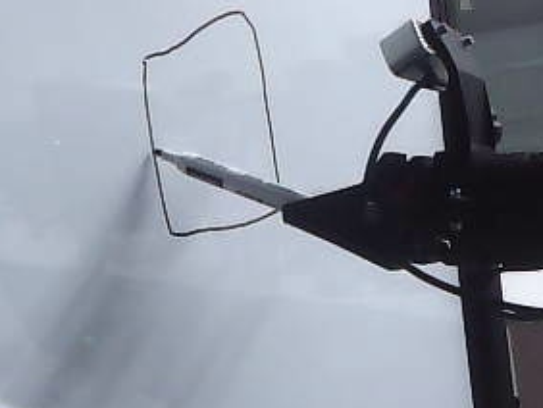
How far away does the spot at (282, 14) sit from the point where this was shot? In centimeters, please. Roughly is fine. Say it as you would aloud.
Sixty-one centimetres.

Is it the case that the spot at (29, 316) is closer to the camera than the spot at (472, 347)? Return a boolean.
True

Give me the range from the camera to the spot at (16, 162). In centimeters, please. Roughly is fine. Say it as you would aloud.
Forty-eight centimetres.

